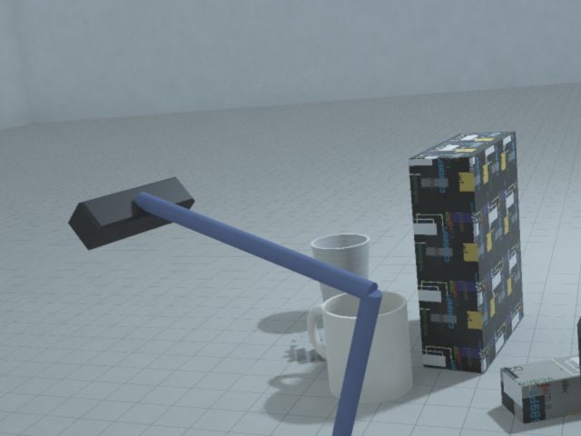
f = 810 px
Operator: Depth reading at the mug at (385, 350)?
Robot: 737 mm
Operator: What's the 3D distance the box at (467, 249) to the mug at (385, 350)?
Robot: 123 mm
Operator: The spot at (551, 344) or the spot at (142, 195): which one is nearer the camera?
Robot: the spot at (142, 195)
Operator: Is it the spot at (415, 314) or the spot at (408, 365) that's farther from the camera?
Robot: the spot at (415, 314)
